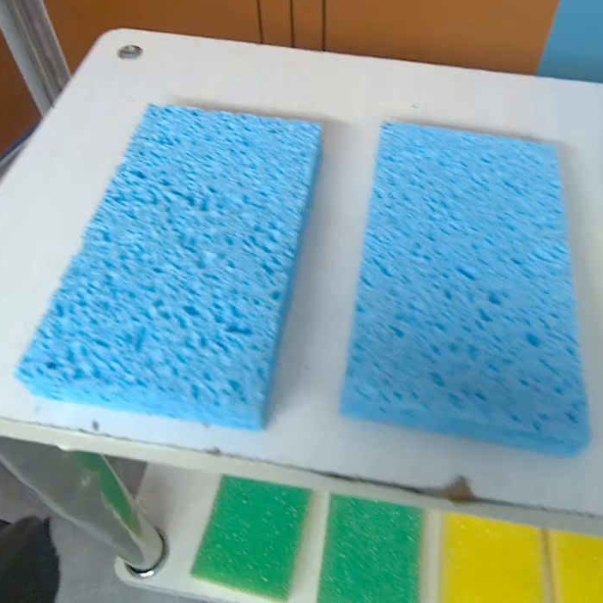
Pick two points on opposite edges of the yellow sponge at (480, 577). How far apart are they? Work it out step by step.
Actual span ≈ 6.9 cm
Edge pixels: (441, 575), (542, 581)
Apparent span = √((542 − 441)² + (581 − 575)²) = 101 px
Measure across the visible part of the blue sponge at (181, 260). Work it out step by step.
Actual span ≈ 7.6 cm
Edge pixels: (84, 240), (291, 283)
Apparent span = √((291 − 84)² + (283 − 240)²) = 211 px
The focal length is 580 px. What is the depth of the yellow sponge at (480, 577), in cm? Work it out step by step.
Distance = focal length × actual span ÷ apparent span = 580 × 6.9 ÷ 101 = 39.6 cm
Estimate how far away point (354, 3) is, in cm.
52.7
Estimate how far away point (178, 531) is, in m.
0.422
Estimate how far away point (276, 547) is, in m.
0.400
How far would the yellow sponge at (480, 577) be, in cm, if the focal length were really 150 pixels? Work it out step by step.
Distance = focal length × actual span ÷ apparent span = 150 × 6.9 ÷ 101 = 10.2 cm
